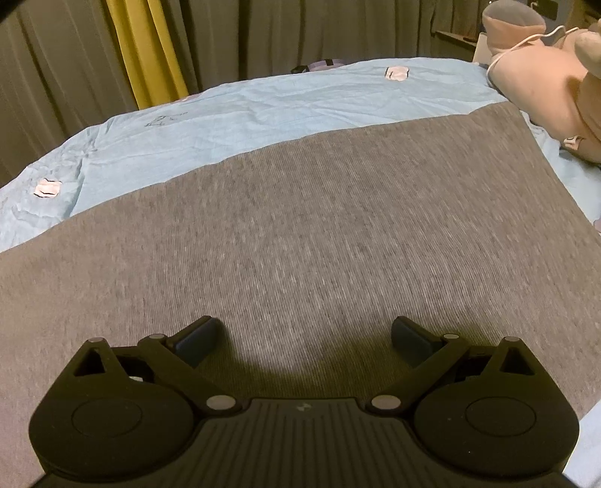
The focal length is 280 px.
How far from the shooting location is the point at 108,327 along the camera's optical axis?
0.135 metres

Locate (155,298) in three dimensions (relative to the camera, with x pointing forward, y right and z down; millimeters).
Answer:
(145, -86, 24)

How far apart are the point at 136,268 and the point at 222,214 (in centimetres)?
6.7

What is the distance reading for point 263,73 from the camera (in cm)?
90.5

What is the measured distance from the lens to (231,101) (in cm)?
31.2

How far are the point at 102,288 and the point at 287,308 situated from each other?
0.416 ft

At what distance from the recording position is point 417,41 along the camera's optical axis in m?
0.858

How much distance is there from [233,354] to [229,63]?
108.3 centimetres

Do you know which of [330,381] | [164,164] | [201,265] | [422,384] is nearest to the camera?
[422,384]

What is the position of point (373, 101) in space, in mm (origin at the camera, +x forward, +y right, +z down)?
(264, 76, -169)

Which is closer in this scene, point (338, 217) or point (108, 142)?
point (338, 217)

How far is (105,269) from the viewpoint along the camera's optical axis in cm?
15.8

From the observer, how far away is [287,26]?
0.773 m

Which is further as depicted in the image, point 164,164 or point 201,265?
point 164,164

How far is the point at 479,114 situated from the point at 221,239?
229mm

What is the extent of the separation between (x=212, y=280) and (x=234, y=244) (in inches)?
1.02

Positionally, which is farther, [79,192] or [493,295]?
[79,192]

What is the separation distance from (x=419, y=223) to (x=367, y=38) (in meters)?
1.112

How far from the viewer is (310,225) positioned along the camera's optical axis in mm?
164

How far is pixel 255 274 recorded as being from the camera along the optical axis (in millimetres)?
150

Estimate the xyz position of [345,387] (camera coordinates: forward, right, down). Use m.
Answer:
(0.117, 0.019, 0.060)

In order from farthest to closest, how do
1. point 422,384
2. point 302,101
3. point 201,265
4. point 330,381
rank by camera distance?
1. point 302,101
2. point 201,265
3. point 330,381
4. point 422,384

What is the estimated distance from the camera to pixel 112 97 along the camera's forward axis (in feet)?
2.451
